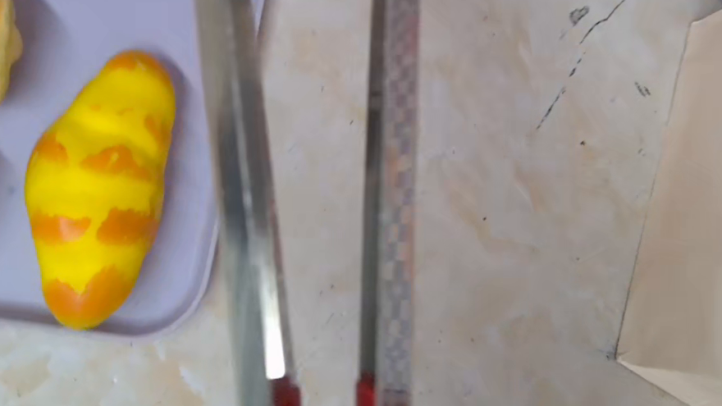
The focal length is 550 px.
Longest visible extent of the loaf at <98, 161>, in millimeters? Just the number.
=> 119
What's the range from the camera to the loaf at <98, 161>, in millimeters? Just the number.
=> 248
